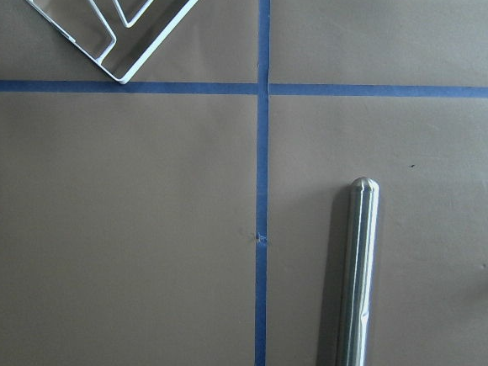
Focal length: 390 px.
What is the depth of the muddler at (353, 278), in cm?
32.3
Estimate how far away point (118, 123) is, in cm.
34.0
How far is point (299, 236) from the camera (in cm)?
34.9
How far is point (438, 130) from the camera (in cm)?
35.0
